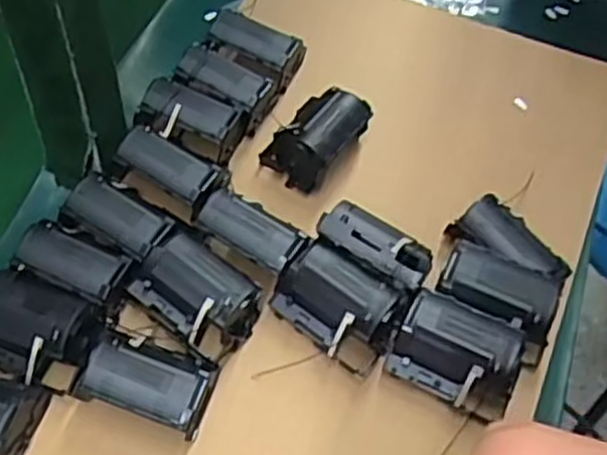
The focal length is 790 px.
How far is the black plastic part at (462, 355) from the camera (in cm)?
45.2
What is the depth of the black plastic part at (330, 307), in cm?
46.9
